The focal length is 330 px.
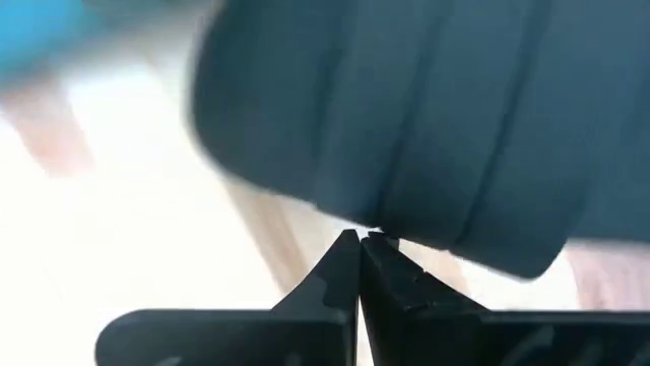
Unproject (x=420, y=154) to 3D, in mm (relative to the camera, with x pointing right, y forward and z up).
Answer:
(35, 120, 11)

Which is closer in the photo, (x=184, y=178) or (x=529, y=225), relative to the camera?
(x=529, y=225)

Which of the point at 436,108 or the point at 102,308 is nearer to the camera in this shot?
the point at 436,108

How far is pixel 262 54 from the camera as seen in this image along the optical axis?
127mm

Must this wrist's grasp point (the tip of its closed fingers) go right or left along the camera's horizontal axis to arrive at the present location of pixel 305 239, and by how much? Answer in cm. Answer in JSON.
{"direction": "left", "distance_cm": 2.1}

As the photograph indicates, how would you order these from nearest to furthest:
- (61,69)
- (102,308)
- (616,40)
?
(616,40) → (61,69) → (102,308)

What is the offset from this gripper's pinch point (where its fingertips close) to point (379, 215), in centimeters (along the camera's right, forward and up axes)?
(1.0, 1.7, 0.7)

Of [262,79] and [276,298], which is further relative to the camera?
[276,298]

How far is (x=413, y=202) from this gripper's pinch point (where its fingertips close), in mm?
29

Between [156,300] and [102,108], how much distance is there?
0.349ft

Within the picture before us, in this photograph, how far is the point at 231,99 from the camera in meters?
0.13

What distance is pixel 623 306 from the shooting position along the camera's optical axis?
150mm

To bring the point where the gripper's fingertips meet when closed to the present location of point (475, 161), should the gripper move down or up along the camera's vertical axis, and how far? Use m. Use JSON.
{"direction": "up", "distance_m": 0.027}

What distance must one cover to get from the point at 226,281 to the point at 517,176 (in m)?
0.14

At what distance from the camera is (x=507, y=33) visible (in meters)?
0.11

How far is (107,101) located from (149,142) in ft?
0.09

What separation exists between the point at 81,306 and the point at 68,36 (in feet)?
0.49

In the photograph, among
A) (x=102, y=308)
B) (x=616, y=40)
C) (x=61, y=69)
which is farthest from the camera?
(x=102, y=308)

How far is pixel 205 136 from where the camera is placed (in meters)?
0.14

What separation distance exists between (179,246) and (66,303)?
0.09 meters

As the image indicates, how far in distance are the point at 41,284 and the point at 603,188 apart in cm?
28.6

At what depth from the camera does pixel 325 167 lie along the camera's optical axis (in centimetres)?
12.9

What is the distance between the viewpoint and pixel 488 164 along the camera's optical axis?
118 mm

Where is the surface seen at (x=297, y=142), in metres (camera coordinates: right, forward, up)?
(-0.011, 0.132, 0.017)

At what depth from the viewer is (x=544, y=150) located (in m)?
0.12

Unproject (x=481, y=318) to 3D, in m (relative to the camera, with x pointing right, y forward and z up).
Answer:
(0.017, 0.036, -0.015)

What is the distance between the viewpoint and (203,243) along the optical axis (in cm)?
17.2
